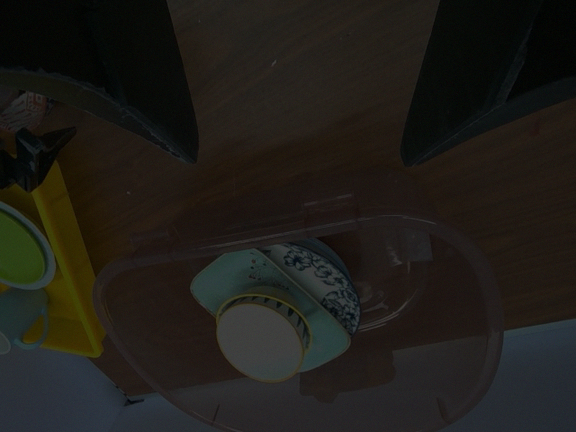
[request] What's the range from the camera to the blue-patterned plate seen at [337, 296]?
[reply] 46.6 centimeters.
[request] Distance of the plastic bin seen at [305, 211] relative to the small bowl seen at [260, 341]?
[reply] 20.0 centimeters.
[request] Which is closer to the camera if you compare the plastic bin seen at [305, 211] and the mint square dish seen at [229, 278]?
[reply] The plastic bin.
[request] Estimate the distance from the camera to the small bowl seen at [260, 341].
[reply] 41.5 centimeters.
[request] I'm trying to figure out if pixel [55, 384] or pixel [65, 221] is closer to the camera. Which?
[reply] Pixel [65, 221].
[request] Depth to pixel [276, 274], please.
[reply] 45.5 centimeters.
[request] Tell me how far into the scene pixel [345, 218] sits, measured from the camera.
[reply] 27.8 centimeters.
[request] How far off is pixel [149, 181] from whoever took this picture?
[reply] 48.2 centimeters.
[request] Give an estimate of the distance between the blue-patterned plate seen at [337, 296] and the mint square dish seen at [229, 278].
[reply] 14.6 centimeters.
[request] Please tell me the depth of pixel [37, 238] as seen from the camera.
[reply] 52.0 centimeters.
